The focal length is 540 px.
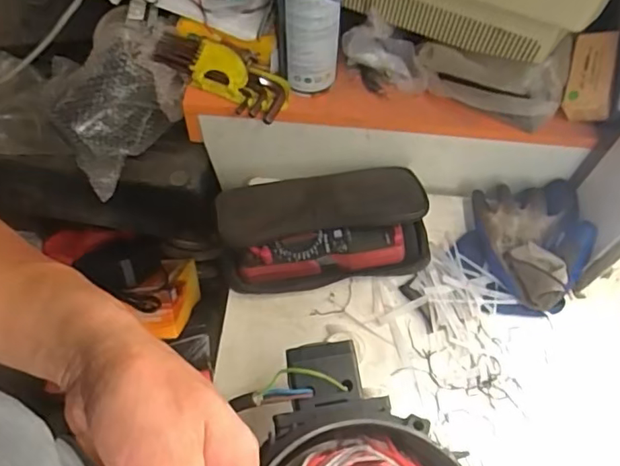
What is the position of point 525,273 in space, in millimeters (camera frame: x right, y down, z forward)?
(238, 45, 592)

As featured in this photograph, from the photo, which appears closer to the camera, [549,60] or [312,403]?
[312,403]

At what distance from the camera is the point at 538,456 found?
0.537 m

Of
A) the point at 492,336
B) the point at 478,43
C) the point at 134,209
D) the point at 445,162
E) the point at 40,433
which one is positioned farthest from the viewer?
the point at 134,209

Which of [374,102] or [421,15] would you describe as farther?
[374,102]

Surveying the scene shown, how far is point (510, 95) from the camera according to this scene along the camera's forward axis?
1.825ft

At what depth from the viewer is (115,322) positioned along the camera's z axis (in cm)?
25.6

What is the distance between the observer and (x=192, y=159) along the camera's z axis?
0.725 m

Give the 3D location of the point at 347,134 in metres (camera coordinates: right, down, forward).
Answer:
(0.044, -0.115, 0.626)

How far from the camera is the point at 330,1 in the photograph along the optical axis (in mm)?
518

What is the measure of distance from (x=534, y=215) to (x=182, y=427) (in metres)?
0.510

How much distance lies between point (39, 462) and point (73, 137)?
0.398 meters

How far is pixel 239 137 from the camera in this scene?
0.651m

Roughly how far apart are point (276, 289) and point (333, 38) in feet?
0.905

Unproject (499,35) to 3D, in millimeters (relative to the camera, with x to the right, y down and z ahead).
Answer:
(182, -190, 515)

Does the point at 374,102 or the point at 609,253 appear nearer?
the point at 609,253

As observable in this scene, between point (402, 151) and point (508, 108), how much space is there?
130 mm

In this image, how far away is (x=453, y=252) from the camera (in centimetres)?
63.5

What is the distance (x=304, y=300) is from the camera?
1.994 feet

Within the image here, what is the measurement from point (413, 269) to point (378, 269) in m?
0.042

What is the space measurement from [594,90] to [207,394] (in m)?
0.516

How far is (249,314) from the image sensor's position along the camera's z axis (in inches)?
23.75

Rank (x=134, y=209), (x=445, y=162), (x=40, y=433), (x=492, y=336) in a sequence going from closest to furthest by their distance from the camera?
(x=40, y=433)
(x=492, y=336)
(x=445, y=162)
(x=134, y=209)
